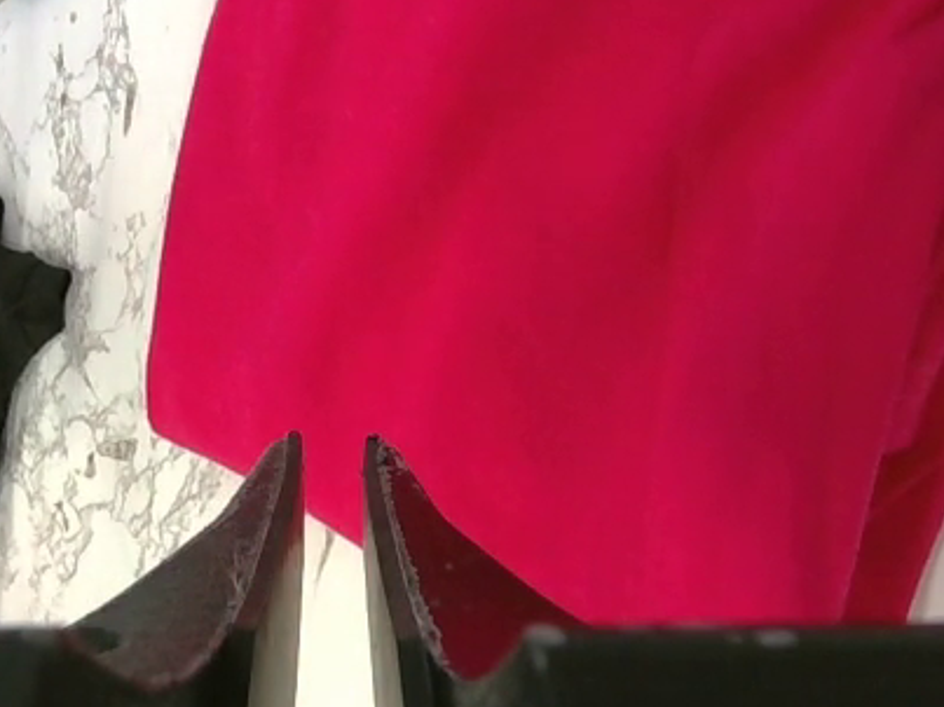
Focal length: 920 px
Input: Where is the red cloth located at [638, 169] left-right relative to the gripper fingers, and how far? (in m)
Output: 0.066 metres right
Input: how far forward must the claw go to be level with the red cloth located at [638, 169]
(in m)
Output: About 0.075 metres
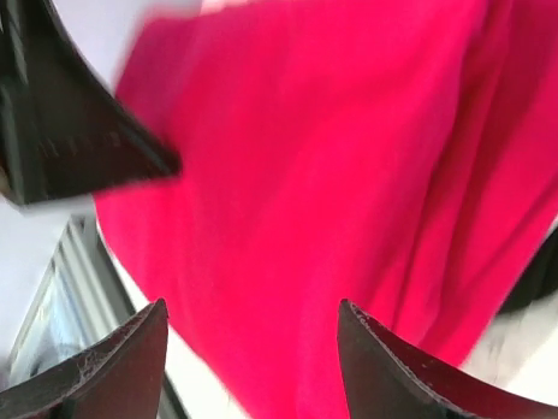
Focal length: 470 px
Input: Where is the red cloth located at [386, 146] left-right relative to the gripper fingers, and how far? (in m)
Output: 0.052 metres right
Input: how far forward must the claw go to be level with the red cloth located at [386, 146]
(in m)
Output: About 0.065 metres
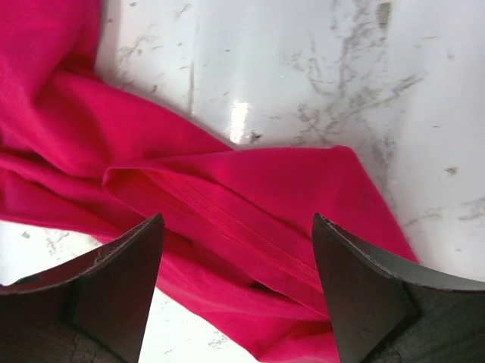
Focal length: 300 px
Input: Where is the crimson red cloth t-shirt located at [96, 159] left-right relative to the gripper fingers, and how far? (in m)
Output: 0.110 metres left
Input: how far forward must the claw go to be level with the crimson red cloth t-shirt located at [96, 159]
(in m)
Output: About 0.083 metres
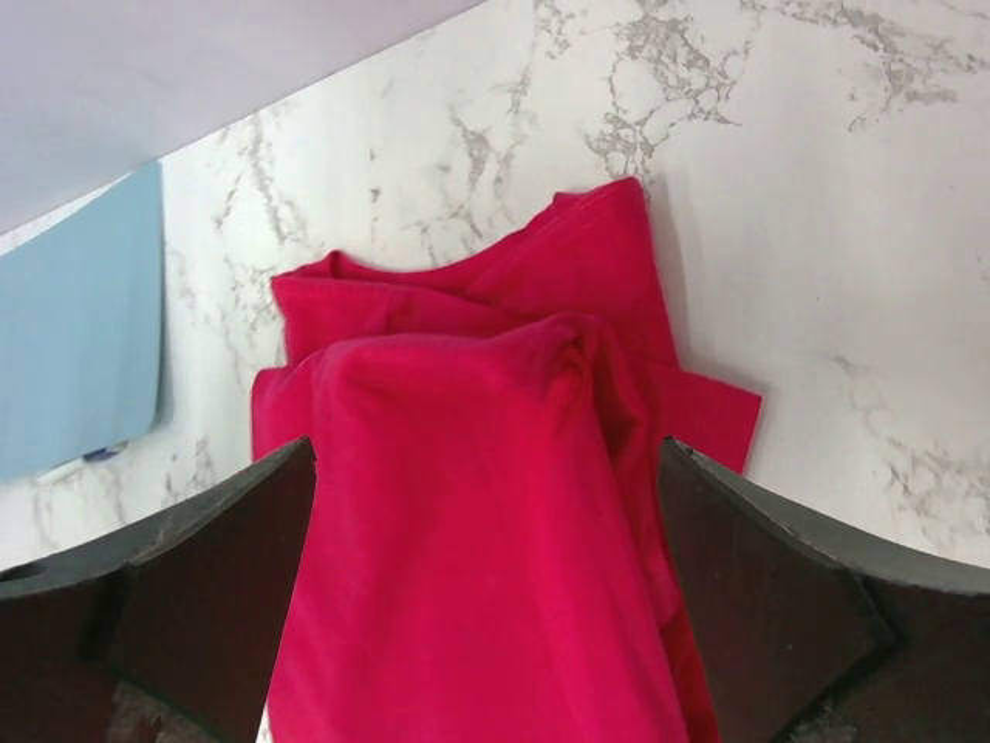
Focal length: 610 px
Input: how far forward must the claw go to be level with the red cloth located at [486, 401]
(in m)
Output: About 0.070 metres
